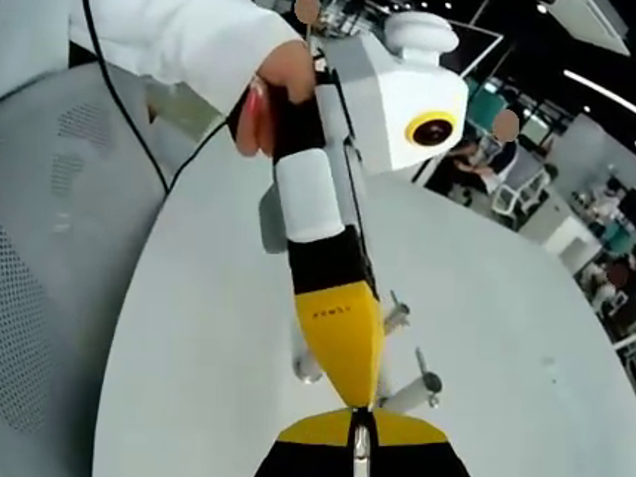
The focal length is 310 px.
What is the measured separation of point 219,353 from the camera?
0.742ft

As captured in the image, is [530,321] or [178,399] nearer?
[178,399]

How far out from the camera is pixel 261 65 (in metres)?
0.152

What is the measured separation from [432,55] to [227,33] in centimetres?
11.4

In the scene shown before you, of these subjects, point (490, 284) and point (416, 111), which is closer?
point (416, 111)

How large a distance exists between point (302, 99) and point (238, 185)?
284mm

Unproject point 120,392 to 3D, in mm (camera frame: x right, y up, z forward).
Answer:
(-142, -101, 168)

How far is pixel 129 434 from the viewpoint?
0.149m

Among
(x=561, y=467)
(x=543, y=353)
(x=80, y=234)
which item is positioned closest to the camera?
(x=80, y=234)

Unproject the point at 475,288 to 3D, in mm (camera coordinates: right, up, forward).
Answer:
(254, -78, 458)

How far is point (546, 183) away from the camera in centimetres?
300.1

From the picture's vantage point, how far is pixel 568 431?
0.287 metres

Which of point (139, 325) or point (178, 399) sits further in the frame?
point (139, 325)

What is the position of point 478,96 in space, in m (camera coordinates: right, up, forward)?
(0.947, 0.900, 1.602)

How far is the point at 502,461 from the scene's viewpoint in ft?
0.746

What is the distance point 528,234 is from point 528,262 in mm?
2807

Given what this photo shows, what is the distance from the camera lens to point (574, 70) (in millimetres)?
3091

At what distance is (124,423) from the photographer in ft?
0.505

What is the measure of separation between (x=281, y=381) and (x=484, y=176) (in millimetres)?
2388

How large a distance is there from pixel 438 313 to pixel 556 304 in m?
0.471

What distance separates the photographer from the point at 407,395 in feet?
0.703

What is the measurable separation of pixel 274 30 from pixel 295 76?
0.040 m

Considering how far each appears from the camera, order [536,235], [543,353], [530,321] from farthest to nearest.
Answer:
1. [536,235]
2. [530,321]
3. [543,353]
